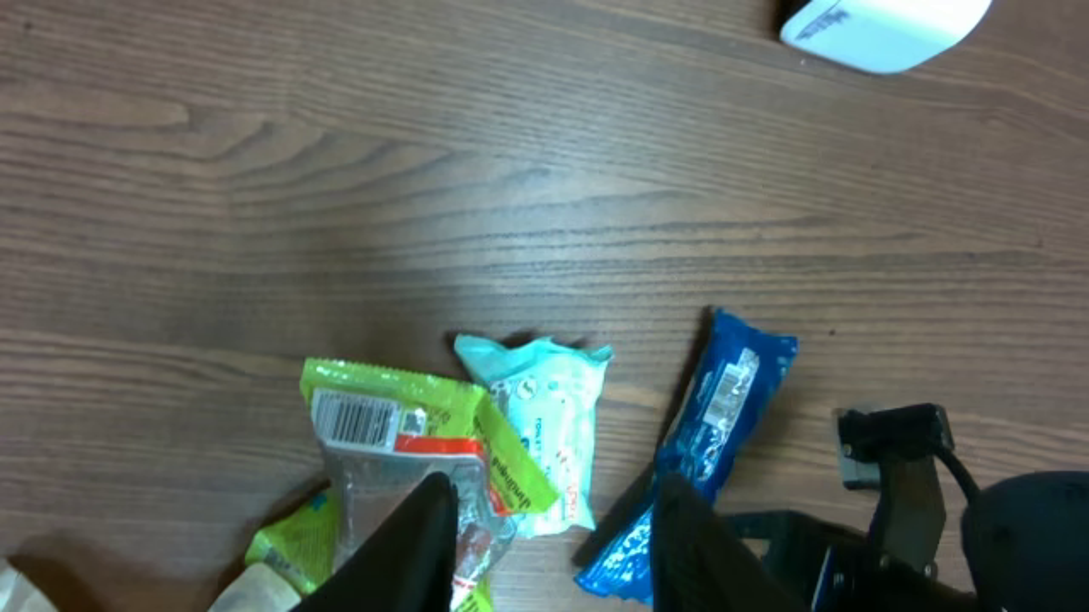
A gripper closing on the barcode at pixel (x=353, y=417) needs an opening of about 23 mm.
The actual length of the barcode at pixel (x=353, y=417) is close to 36 mm.
